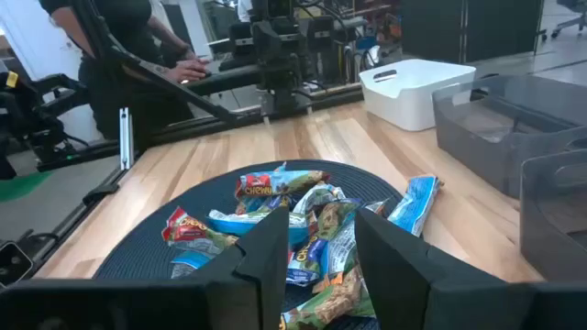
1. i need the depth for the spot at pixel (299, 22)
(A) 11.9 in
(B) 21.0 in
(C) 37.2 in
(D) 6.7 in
(B) 21.0 in
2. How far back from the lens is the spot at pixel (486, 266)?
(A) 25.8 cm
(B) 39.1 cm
(A) 25.8 cm
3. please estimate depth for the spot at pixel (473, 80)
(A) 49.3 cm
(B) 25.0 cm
(A) 49.3 cm
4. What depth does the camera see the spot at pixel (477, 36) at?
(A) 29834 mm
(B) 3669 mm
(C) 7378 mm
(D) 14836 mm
(B) 3669 mm
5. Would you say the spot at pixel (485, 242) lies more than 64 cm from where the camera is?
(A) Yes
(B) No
(B) No
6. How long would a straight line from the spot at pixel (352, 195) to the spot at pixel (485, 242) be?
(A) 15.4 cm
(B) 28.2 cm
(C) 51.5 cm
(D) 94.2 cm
(A) 15.4 cm
